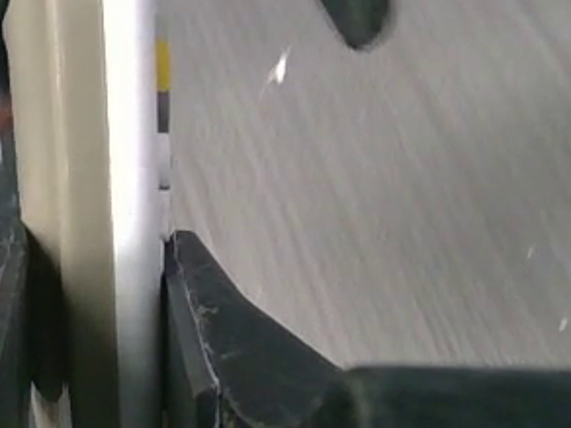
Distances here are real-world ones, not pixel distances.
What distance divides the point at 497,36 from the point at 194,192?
0.18 m

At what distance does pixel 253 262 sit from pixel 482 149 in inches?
5.02

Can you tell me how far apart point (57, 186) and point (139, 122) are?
0.047ft

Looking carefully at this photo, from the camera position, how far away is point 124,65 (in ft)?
0.36

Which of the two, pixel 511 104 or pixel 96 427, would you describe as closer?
pixel 96 427

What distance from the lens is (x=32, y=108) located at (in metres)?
0.11

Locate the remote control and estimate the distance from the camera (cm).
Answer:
(79, 61), 10.7 cm

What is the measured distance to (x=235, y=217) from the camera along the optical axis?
0.47 m

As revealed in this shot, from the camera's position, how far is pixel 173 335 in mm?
110

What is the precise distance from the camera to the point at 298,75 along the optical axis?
0.48m

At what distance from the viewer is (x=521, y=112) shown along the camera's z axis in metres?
0.44

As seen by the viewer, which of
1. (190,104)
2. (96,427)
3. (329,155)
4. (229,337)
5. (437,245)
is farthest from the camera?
(190,104)

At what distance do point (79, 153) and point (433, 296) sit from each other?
1.079 feet

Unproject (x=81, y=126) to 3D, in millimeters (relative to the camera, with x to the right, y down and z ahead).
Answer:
(-27, -12, 110)

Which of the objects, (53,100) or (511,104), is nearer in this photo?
(53,100)

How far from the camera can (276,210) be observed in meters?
0.46

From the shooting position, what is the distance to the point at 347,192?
45.3 centimetres

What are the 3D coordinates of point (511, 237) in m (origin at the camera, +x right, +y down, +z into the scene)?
(0.102, 0.010, 0.420)
